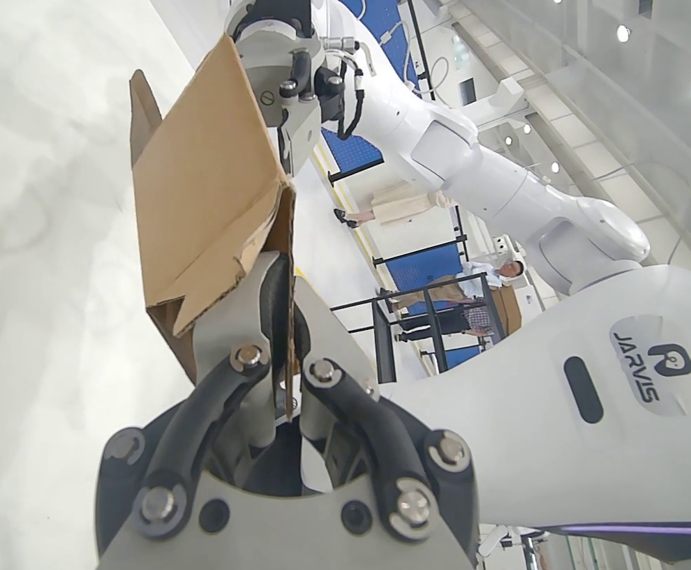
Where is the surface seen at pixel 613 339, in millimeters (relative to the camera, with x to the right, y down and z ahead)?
(264, 54, 363)

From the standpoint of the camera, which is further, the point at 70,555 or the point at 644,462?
the point at 644,462

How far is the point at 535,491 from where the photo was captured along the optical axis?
0.380m

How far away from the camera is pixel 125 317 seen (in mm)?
302

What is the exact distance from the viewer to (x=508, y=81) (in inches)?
201.54

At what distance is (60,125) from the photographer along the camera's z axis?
26.8cm

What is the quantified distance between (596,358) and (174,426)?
0.420 m

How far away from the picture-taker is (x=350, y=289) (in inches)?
123.76

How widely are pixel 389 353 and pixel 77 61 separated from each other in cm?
207.0

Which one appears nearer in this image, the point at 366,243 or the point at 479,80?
the point at 366,243

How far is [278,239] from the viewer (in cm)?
12.2

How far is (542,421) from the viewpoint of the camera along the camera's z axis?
385 millimetres

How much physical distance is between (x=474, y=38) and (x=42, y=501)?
22.419 feet

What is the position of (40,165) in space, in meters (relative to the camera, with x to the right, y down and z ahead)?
(-0.264, -0.105, 0.244)

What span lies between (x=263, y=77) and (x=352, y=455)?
0.195 meters

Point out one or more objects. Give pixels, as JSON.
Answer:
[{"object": "carton", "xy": [204, 187]}]

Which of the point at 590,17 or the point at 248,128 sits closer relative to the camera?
the point at 248,128

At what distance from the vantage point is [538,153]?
5.207 m
